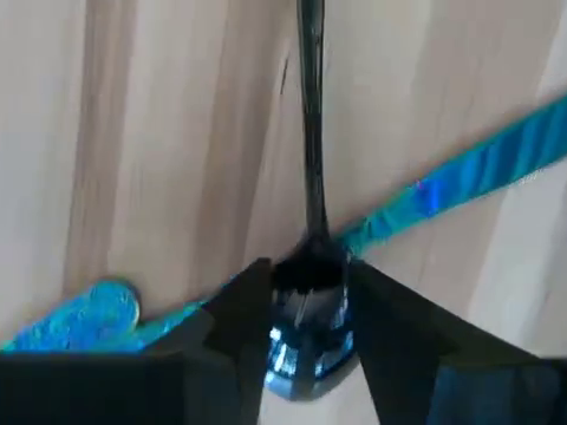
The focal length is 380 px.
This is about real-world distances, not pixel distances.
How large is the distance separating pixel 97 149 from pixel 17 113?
2.4cm

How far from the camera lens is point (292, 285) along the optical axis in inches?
4.58

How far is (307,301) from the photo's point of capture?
0.115 metres

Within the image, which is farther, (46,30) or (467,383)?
(46,30)

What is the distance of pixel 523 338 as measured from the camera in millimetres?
146

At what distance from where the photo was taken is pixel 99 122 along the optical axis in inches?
4.41

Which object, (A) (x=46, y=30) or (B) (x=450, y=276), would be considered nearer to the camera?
(A) (x=46, y=30)

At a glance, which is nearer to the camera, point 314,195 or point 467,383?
point 467,383

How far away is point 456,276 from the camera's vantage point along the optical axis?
13.7 centimetres

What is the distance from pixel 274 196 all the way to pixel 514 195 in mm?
83

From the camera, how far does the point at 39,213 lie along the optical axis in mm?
115

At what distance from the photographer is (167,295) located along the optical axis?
4.93 inches

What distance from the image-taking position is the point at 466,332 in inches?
2.58

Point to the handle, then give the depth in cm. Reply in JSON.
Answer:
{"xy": [311, 108], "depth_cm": 11.5}

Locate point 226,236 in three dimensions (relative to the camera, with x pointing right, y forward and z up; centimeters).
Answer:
(-1.9, 12.4, -0.8)

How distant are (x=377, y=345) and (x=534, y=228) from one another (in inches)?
3.59

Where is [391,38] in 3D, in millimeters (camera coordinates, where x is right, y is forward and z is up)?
(33, 118, 54)

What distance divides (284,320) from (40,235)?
0.261 feet
